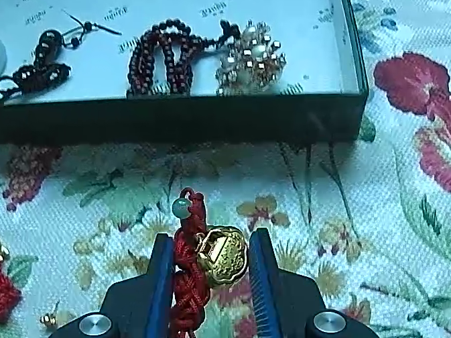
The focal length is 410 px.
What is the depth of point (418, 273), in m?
0.15
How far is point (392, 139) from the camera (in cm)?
18.9
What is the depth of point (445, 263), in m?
0.15
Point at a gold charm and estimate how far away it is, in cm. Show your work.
Pixel: (220, 250)
Edges: (222, 226), (222, 285)
Size in the image = 285 − 226 = 59 px
True size ≈ 1.8 cm
Distance from the camera = focal length × true size ÷ size in the image = 410 × 1.8 ÷ 59 = 12.5 cm
